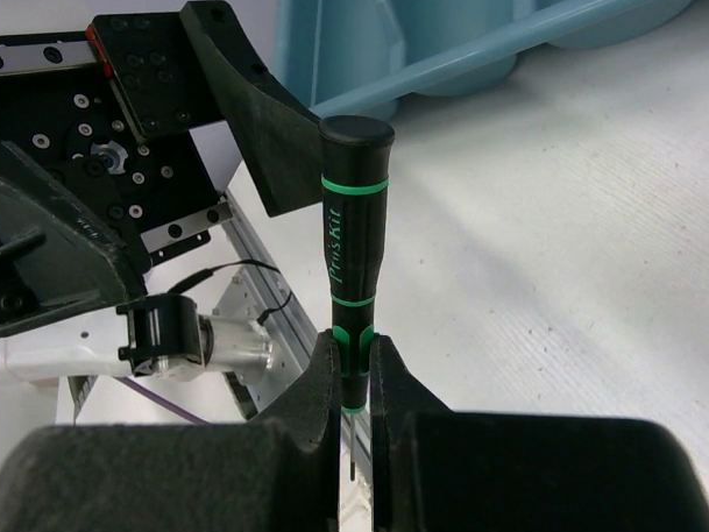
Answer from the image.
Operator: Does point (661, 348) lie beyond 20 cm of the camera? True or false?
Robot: true
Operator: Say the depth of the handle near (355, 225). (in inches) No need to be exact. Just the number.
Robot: 4
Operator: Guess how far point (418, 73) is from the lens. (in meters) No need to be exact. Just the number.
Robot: 0.35
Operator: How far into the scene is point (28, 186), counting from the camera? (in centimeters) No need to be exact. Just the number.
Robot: 12
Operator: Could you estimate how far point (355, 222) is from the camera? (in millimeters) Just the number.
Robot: 111
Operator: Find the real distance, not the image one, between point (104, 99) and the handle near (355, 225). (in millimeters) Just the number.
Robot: 145
